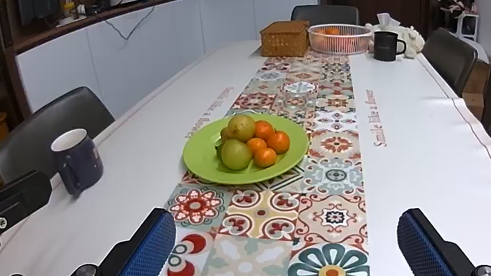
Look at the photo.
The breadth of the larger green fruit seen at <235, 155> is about 5 cm.
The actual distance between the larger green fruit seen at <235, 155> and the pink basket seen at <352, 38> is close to 76 cm.
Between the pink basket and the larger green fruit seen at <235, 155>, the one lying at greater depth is the pink basket.
